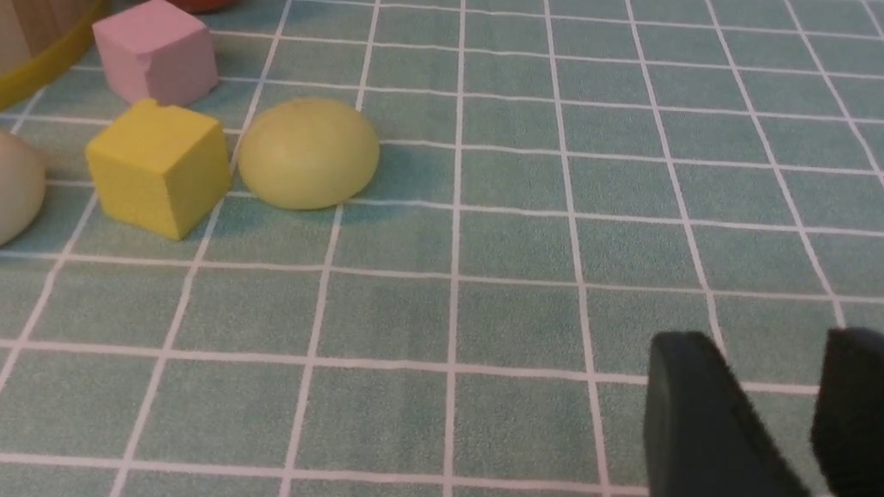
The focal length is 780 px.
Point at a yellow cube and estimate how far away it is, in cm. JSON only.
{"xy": [158, 155], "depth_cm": 28.6}
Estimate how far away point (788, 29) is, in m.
0.458
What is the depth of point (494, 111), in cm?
38.1
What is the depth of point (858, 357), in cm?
10.6
